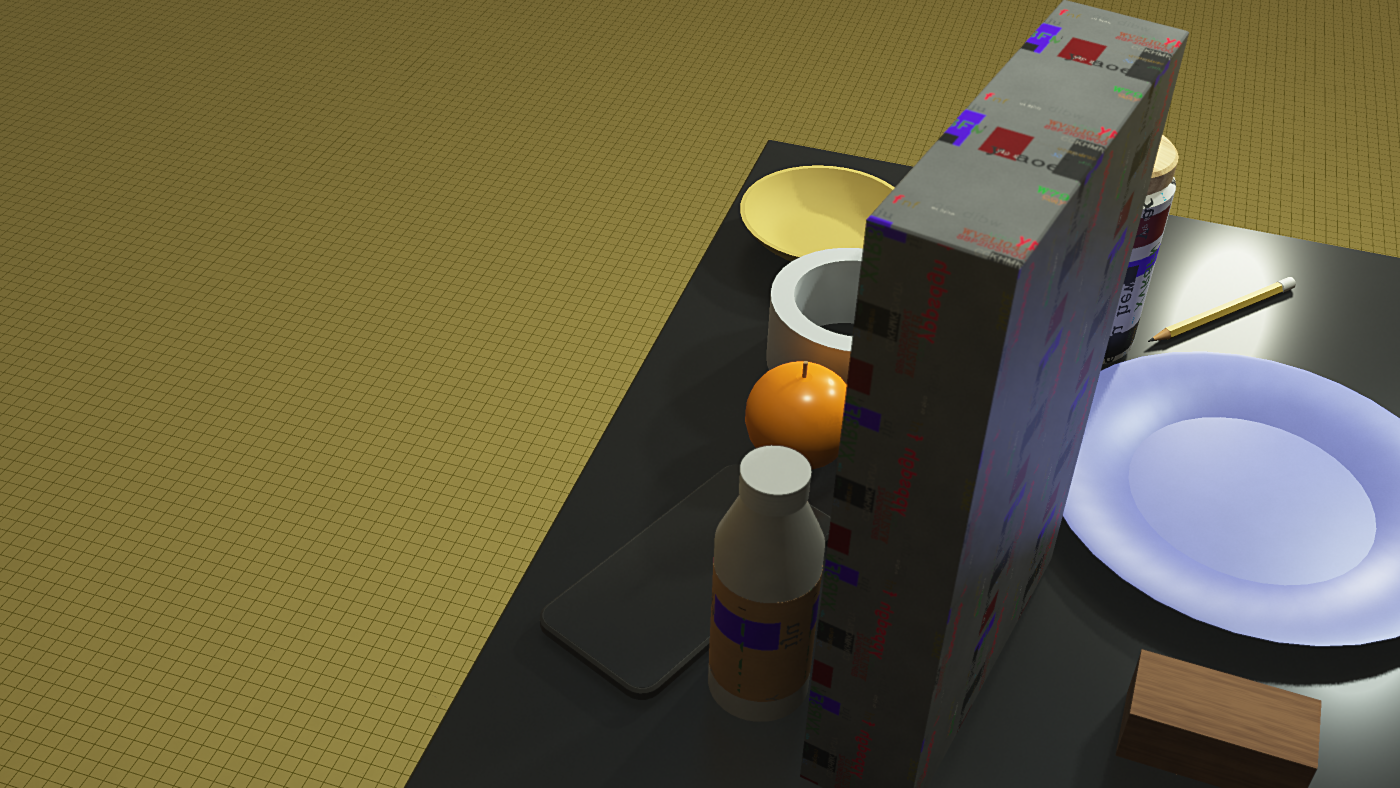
(1) How much distance separates the camera from the bottle at pixel column 765, row 589? Roughly is fine.
Solution: The depth is 635 mm.
(2) If I'm looking through this camera, how far away is the plate at pixel column 1245, row 496? Roughly is fine.
Solution: Maybe 815 mm.
(3) Tell me the distance from the viewpoint to the spot at column 1298, row 231. Roughly is fine.
Solution: Estimated at 2430 mm.
